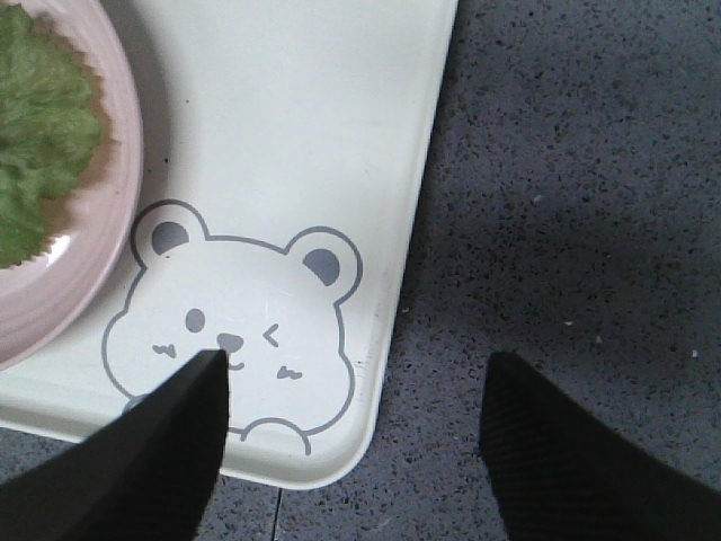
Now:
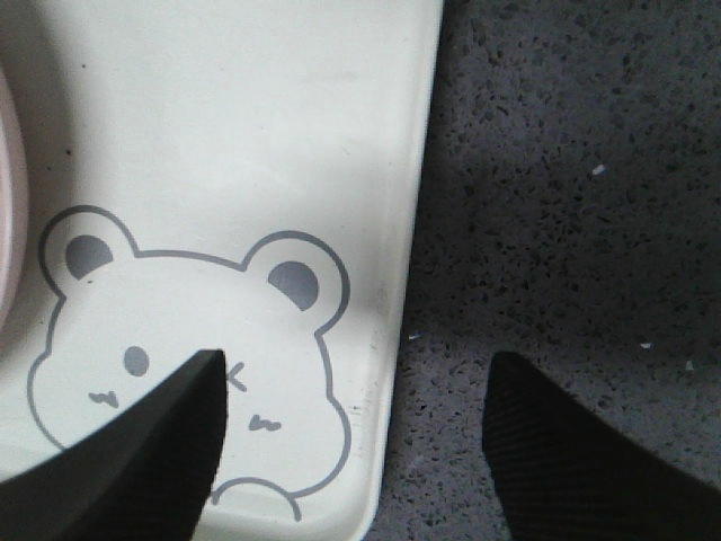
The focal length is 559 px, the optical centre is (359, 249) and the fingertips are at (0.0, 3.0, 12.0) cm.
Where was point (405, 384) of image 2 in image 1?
[397, 347]
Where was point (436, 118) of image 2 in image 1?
[431, 156]
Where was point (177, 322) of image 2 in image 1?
[230, 291]
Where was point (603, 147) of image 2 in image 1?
[540, 182]
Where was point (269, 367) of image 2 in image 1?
[297, 328]
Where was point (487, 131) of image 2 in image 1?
[464, 167]
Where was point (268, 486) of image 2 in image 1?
[287, 425]
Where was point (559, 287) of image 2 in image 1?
[509, 278]
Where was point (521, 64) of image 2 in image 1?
[488, 125]
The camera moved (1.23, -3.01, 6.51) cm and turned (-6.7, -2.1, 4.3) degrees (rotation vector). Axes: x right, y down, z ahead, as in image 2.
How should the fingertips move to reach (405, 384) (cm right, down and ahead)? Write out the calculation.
Match in image 1: (397, 347)
Lens distortion: small
Without the rotation = (397, 347) rotated by (6.7, 2.1, -4.3) degrees = (422, 277)
Disparity in y = 277 - 384 = -107 px
Pixels from centre = 277 - 249 = 28 px
Depth = (focal length * move down - pixels from centre * move ahead) / disparity = (559 * (-3.01) - 28 * 6.51) / (-107) = (-1682.59 - 182.28) / (-107) = -1864.87 / (-107) = 17.4 cm
Right of the camera = (x - centre x) * depth / focal length = (405 - 359) * 17.4 / 559 = 1.4 cm
Down from the camera = (y - centre y) * depth / focal length = (384 - 249) * 17.4 / 559 = 4.2 cm
From the fingertips = (right, down, depth) - fingertips = (1.4, 4.2, 17.4) - (0.0, 3.0, 12.0) = (1.4, 1.2, 5.4) cm
Between the fingers? no
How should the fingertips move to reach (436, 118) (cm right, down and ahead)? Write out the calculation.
Match in image 1: (431, 156)
Lens distortion: small
Without the rotation = (431, 156) rotated by (6.7, 2.1, -4.3) degrees = (444, 80)
Disparity in y = 80 - 118 = -38 px
Pixels from centre = 80 - 249 = -169 px
Depth = (focal length * move down - pixels from centre * move ahead) / disparity = (559 * (-3.01) - (-169) * 6.51) / (-38) = (-1682.59 - (-1100.19)) / (-38) = -582.4 / (-38) = 15.3 cm
Right of the camera = (x - centre x) * depth / focal length = (436 - 359) * 15.3 / 559 = 2.1 cm
Down from the camera = (y - centre y) * depth / focal length = (118 - 249) * 15.3 / 559 = -3.6 cm
From the fingertips = (right, down, depth) - fingertips = (2.1, -3.6, 15.3) - (0.0, 3.0, 12.0) = (2.1, -6.6, 3.3) cm
Between the fingers? no
